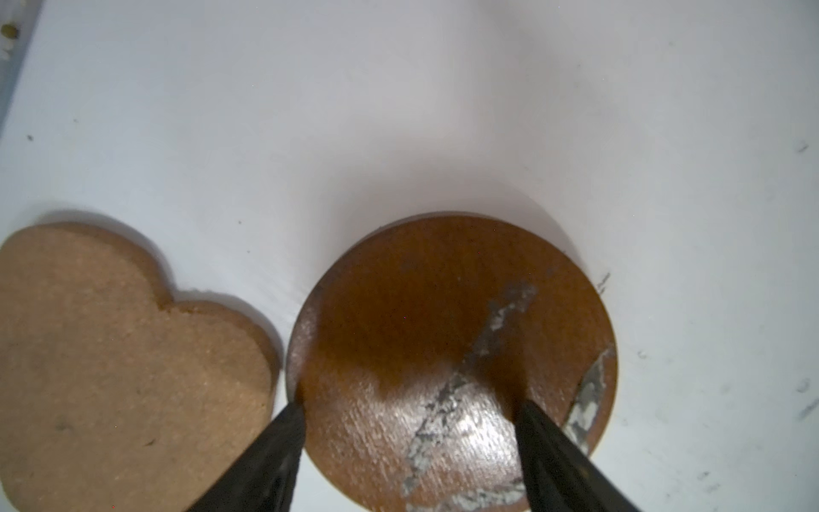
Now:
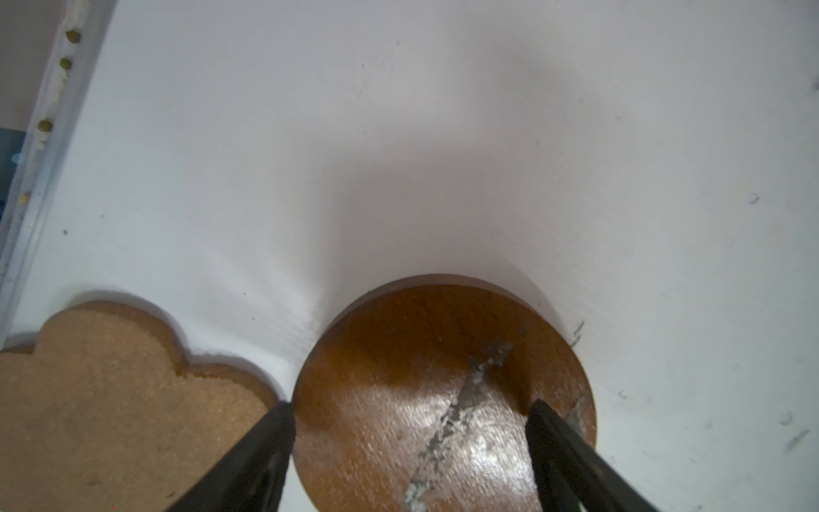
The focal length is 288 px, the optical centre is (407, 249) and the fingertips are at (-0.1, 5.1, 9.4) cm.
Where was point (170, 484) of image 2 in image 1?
[150, 431]
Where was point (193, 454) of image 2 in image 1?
[177, 398]
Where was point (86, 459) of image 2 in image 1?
[54, 400]
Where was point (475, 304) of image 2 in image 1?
[501, 240]
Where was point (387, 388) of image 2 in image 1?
[397, 333]
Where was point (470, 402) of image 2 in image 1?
[485, 352]
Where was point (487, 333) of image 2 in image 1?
[511, 274]
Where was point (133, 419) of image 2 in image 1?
[109, 357]
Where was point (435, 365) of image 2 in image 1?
[451, 308]
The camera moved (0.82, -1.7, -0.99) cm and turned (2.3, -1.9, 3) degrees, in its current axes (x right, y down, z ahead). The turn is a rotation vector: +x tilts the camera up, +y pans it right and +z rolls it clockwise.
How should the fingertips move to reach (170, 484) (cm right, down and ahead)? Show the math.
Match in image 1: (150, 431)
Lens distortion: small, but non-square pixels can throw off triangulation
Estimated depth ≈ 11.4 cm
Right of the camera ≈ -9.4 cm
Down from the camera ≈ 8.7 cm
Offset = (right, down, depth) − fingertips = (-9.4, 8.7, 11.4) − (-0.1, 5.1, 9.4) = (-9.3, 3.6, 2.0) cm
Would closing now pinch that exact spot? no
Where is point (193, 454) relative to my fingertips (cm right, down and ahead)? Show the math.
Match in image 1: (177, 398)
Lens distortion: small, but non-square pixels can throw off triangulation
Estimated depth ≈ 11.1 cm
Right of the camera ≈ -8.3 cm
Down from the camera ≈ 7.4 cm
Offset = (right, down, depth) − fingertips = (-8.3, 7.4, 11.1) − (-0.1, 5.1, 9.4) = (-8.2, 2.3, 1.7) cm
Would closing now pinch that exact spot? no
